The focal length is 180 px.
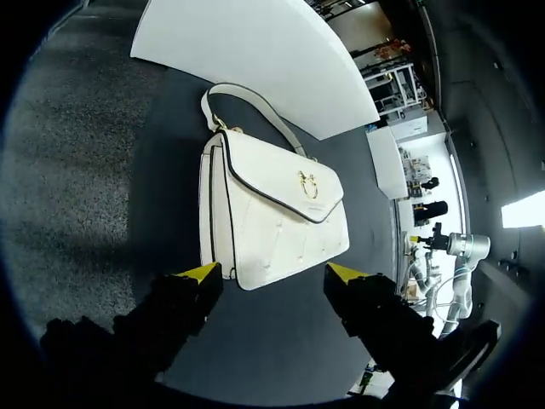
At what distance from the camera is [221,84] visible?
7.44 inches

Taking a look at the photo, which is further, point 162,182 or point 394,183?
point 394,183

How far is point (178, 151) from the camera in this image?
0.162 meters

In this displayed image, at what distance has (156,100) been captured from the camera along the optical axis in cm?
14.4

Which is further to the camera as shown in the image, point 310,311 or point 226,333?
point 310,311

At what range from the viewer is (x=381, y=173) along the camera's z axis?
2.495 ft

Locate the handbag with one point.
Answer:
(272, 222)

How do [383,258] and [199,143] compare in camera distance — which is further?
[383,258]

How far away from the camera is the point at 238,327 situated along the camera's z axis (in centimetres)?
17.4

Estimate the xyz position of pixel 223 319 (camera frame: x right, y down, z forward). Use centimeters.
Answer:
(-5.4, 12.9, 16.4)

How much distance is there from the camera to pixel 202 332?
14.3cm

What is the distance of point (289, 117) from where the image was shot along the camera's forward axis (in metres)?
0.283

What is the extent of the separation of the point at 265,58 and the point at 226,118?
0.092m

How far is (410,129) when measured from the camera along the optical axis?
359.6cm

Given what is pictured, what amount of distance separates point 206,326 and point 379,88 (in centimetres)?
412.1

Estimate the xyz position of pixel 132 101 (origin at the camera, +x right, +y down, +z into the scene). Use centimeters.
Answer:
(-14.7, -10.6, 12.3)

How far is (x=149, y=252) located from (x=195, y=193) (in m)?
0.075

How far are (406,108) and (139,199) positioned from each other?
17.017 feet

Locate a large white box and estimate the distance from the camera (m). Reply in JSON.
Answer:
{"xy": [255, 60], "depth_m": 0.161}
